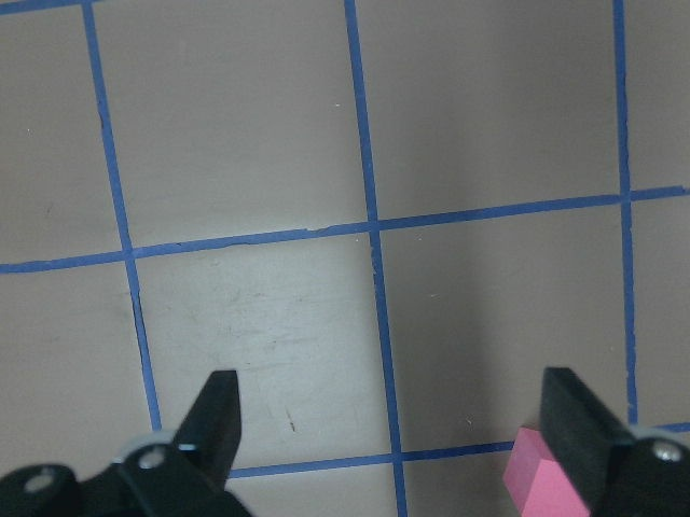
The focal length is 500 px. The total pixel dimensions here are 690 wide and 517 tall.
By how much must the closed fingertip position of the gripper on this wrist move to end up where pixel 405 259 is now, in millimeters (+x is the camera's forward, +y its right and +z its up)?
(324, 38, 36)

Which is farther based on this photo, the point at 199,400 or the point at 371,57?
the point at 371,57

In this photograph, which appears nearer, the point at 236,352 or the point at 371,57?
the point at 371,57

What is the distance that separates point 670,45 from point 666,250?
0.19m

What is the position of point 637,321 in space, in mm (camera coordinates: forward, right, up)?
(489, 276, -63)

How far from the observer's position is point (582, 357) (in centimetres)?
49.5

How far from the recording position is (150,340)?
0.50m

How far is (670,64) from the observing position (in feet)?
1.50

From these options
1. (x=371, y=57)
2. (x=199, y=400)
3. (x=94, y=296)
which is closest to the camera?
(x=199, y=400)

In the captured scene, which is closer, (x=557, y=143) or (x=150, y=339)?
(x=557, y=143)

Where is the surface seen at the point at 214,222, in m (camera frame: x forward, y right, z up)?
(0.480, -0.133, 0.033)

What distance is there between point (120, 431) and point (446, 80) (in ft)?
1.54

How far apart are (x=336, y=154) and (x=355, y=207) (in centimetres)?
5.2

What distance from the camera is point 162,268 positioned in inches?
19.15

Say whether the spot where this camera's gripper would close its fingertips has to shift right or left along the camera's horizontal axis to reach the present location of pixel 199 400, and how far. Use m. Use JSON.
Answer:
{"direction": "left", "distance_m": 0.049}

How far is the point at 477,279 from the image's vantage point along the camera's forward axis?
19.11 inches

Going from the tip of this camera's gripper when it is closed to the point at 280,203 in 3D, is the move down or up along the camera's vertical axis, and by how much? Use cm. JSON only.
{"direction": "up", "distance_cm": 8.9}

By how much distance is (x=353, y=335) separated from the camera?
494mm

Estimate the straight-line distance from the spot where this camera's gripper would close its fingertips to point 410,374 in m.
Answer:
0.35

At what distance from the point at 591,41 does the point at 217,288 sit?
1.362 ft

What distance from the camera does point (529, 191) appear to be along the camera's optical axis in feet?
1.55

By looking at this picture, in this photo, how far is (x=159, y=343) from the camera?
497 millimetres

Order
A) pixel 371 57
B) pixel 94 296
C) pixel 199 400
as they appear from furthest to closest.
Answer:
pixel 94 296 → pixel 371 57 → pixel 199 400

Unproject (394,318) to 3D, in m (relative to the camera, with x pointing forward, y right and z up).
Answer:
(0.491, 0.039, -0.060)

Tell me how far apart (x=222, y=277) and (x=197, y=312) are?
0.143 ft

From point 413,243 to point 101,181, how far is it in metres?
0.30

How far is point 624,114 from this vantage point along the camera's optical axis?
46.2 centimetres
